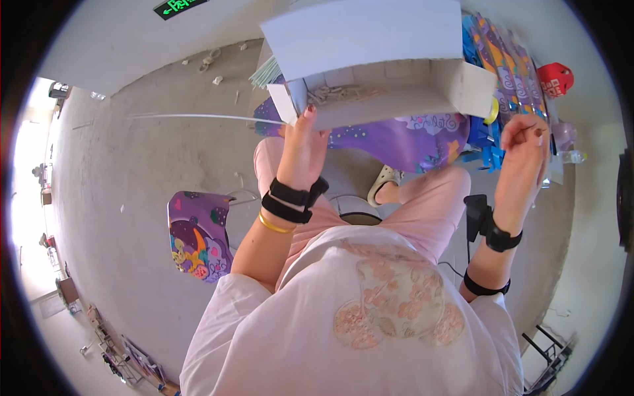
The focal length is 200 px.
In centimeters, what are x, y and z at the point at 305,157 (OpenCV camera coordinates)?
(-2.4, -5.7, 26.7)

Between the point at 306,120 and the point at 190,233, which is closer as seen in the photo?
the point at 306,120

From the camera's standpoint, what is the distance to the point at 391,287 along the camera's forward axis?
0.635ft

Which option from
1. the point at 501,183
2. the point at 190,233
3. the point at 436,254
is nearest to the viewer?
the point at 501,183

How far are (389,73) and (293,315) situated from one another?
0.34 metres

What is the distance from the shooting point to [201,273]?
640 millimetres

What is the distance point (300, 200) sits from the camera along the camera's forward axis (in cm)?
30.4

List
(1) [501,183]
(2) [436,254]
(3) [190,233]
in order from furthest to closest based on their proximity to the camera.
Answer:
(3) [190,233] → (2) [436,254] → (1) [501,183]

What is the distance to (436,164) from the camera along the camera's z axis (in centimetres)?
55.0

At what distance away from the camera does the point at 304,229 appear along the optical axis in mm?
483

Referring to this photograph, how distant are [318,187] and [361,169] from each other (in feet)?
2.41

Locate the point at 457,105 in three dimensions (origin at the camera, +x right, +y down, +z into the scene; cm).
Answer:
(17.5, -12.3, 20.1)

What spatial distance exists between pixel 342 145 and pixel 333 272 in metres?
0.43

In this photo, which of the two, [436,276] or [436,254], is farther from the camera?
[436,254]

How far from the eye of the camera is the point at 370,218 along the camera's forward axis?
0.60 metres

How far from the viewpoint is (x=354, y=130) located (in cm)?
55.4

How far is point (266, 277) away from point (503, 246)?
14.02 inches

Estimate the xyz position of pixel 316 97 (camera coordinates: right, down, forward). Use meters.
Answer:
(-0.012, -0.159, 0.287)

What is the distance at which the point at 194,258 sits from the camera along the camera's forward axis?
2.095ft

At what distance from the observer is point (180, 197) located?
62.3 centimetres

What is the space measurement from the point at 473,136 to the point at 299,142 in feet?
1.94

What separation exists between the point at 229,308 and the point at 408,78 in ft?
1.34

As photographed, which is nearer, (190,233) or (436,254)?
(436,254)
